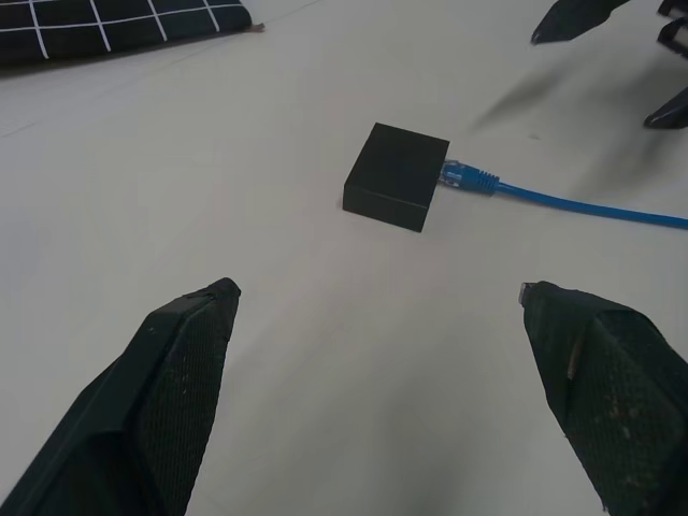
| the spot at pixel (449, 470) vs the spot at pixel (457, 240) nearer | spot at pixel (449, 470) |
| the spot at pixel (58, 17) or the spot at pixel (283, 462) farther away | spot at pixel (58, 17) |
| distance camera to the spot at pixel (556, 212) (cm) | 23 |
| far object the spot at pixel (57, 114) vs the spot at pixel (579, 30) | spot at pixel (57, 114) |
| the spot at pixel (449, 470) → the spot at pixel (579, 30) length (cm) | 23 |
